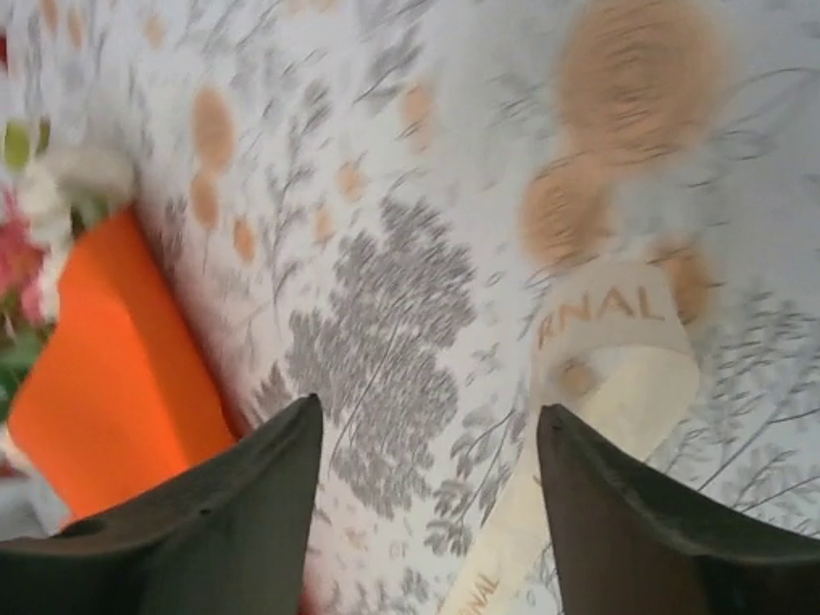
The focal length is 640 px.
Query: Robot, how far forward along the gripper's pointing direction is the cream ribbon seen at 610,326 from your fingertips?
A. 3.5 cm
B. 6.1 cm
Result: A
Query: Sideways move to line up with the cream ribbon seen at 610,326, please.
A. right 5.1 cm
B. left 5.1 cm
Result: A
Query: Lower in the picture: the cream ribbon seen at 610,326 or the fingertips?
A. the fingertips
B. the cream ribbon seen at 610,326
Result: A
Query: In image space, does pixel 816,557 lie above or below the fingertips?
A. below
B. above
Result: A
